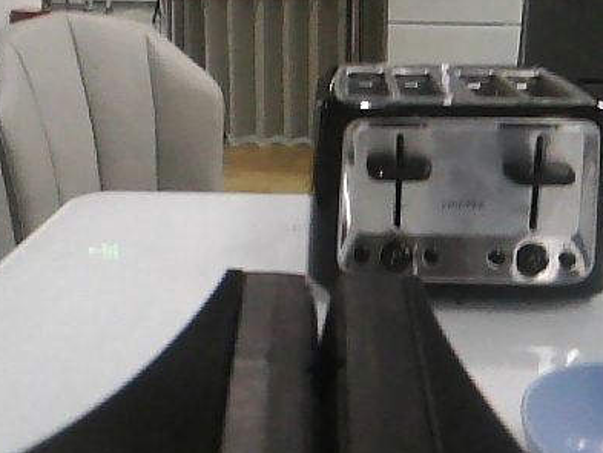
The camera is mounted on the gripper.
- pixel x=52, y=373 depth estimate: 22.2 inches
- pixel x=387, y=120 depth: 24.1 inches
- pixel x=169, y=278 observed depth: 28.4 inches
